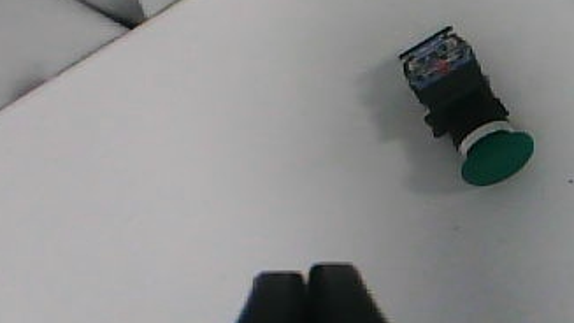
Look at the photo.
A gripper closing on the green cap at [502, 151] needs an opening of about 3.8 centimetres.
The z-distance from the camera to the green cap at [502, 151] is 41.2 centimetres.
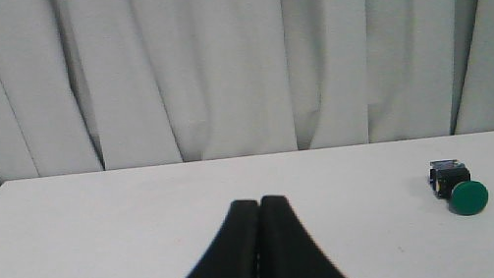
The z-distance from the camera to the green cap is 50.3 centimetres.
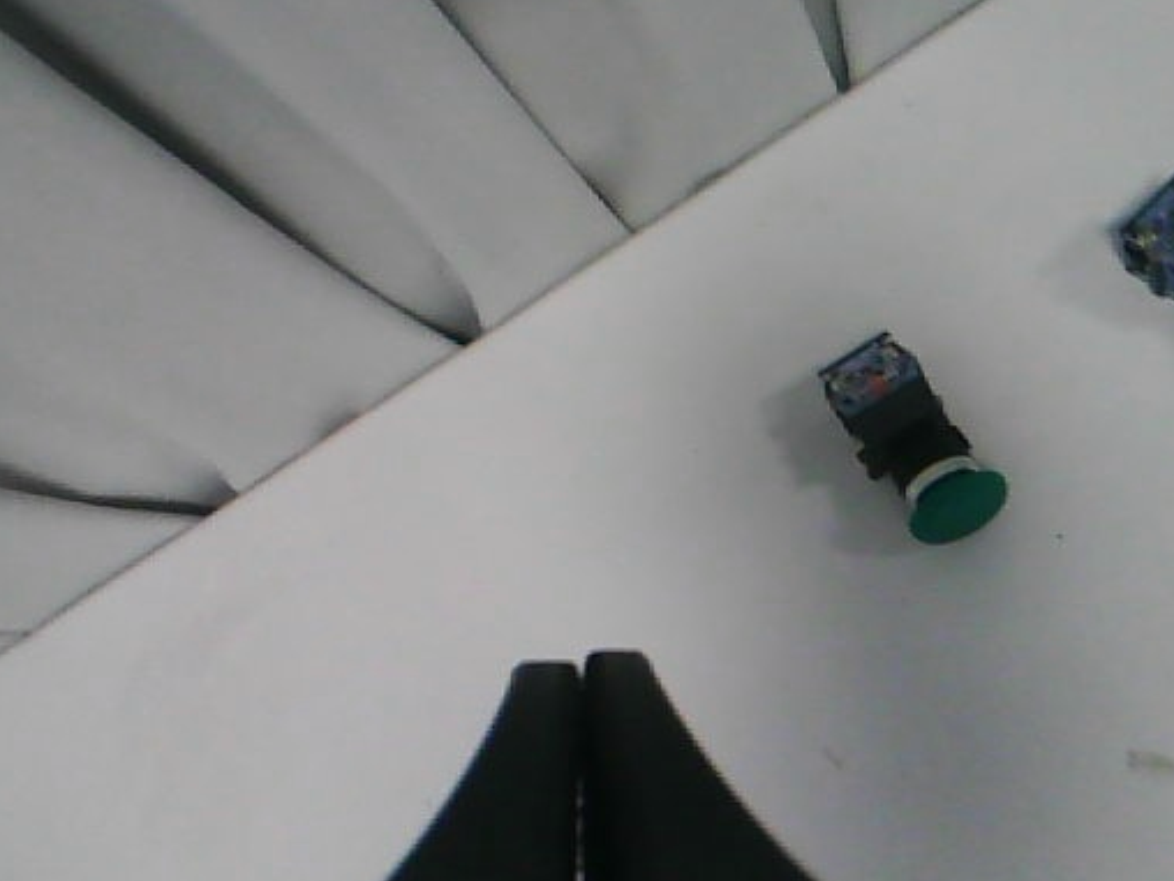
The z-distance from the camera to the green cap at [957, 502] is 41.0 centimetres.
